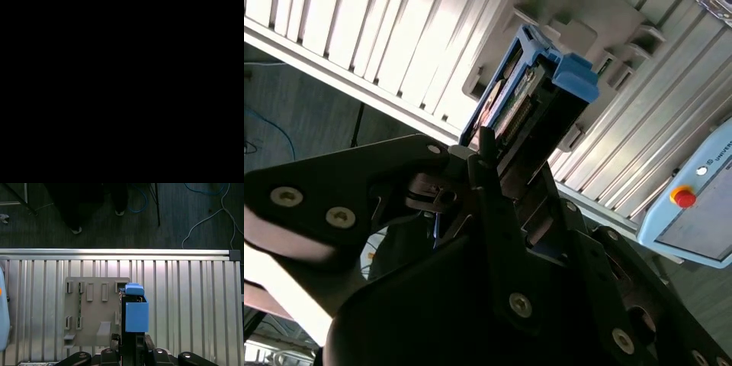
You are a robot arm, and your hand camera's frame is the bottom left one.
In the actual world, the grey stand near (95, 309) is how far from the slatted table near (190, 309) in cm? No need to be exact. About 31 cm apart.
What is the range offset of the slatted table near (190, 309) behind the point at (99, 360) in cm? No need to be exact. My estimate is 39 cm.
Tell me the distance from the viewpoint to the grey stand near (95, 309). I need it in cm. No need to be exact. Looks like 47 cm.
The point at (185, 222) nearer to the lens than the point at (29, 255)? Nope.
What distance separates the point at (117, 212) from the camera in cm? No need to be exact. Roughly 131 cm.
